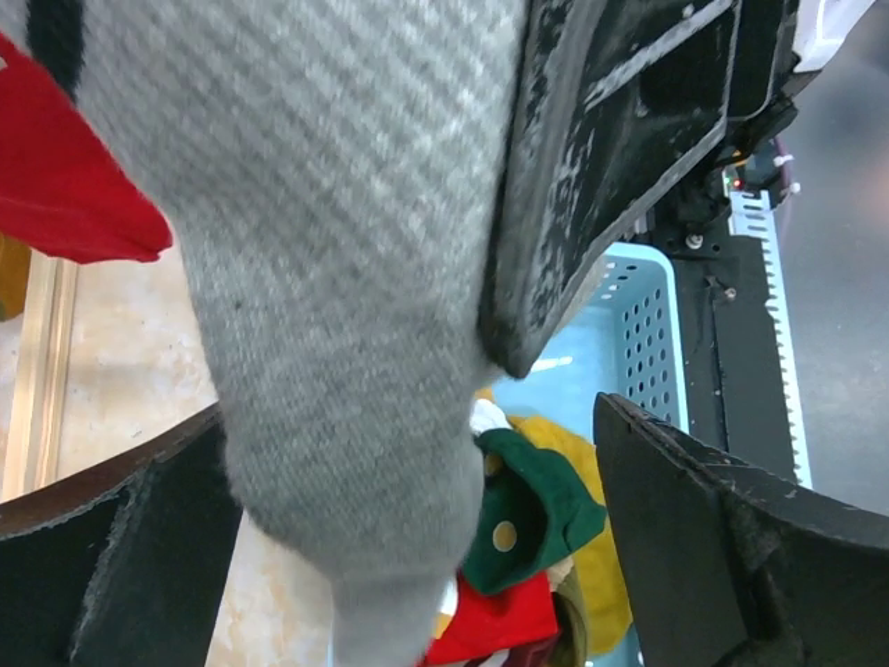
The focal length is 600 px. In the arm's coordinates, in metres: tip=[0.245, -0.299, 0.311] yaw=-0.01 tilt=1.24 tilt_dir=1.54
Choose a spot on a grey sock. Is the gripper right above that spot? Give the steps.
Grey sock: pixel (353, 280)
Where the gripper would land: (423, 411)
Gap right in the picture ~ -0.013 m
Gap up in the picture ~ -0.004 m
Picture right, in the arm's axes = (cos(yaw), sin(yaw)) = (cos(-0.01), sin(-0.01)) = (1.000, -0.010)
Picture up, in the arm's axes = (-sin(yaw), cos(yaw)) = (0.010, 1.000)
Move = gap right * picture right + gap up * picture up = -0.013 * (1.000, -0.010) + (-0.004) * (0.010, 1.000) = (-0.013, -0.004) m
Goal = tip + move = (0.245, -0.299) + (-0.013, -0.004) = (0.232, -0.303) m
Distance to move = sqrt((-0.013)**2 + (-0.004)**2) = 0.014 m
Lined up (within 0.02 m)? 0.014 < 0.02, so yes
